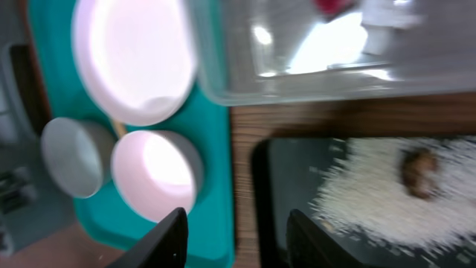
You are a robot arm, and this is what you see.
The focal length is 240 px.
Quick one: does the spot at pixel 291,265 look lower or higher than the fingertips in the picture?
lower
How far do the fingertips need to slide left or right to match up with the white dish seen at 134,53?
left by 130 mm
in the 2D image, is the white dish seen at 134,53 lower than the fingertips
no
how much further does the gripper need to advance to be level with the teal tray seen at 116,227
approx. 237 mm
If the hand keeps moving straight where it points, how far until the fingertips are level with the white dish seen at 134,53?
approx. 246 mm
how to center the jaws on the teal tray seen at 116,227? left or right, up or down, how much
left by 209 mm, down by 251 mm
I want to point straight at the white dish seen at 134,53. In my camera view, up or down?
up
